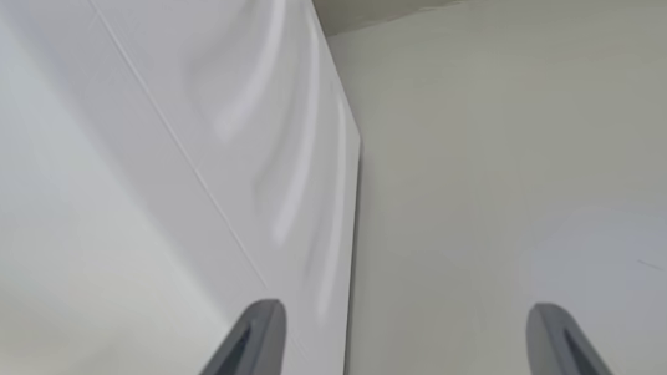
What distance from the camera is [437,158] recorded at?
2.123ft

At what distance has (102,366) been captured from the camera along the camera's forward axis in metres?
0.362

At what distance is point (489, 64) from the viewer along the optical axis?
2.456 ft

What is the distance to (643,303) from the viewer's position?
1.428 ft

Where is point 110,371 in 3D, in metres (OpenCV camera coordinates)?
(-0.131, 0.110, 0.365)

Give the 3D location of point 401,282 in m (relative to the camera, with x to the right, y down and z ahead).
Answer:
(0.062, 0.085, 0.537)

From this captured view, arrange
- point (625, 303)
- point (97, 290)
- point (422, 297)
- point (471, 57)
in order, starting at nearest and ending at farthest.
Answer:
point (97, 290) → point (625, 303) → point (422, 297) → point (471, 57)

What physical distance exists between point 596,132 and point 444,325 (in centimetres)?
26.5

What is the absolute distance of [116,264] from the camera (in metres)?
0.301

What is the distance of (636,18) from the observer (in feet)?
2.341

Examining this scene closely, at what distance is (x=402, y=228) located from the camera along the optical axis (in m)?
0.587

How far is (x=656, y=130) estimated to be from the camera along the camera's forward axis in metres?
0.565

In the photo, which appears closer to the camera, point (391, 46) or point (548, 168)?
point (548, 168)

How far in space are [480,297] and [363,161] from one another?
242 millimetres

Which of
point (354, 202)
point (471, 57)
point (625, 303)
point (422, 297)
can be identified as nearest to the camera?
point (625, 303)

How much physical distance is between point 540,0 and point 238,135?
1.984ft

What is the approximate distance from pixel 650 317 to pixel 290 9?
381 mm

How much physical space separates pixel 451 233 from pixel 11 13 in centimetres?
41.9

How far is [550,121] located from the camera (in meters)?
0.630

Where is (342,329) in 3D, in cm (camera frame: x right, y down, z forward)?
(0.9, 11.8, 49.8)

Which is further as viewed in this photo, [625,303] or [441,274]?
[441,274]

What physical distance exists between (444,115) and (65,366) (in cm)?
48.1

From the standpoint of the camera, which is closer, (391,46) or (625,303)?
(625,303)
